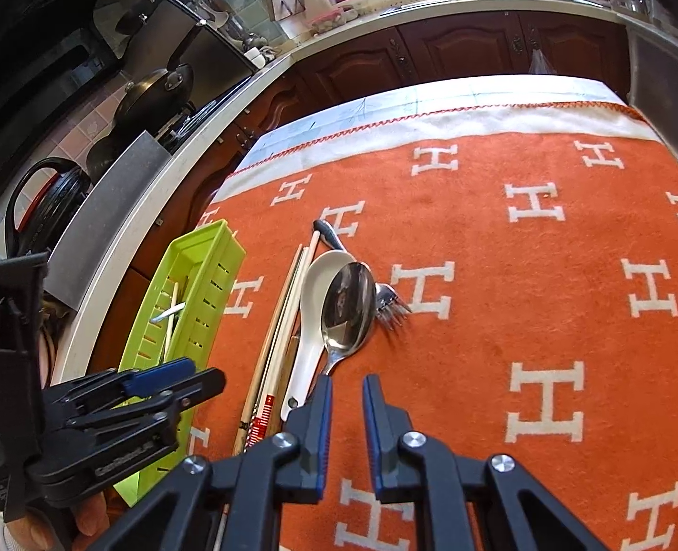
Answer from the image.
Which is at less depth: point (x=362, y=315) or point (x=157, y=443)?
point (x=157, y=443)
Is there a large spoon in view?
yes
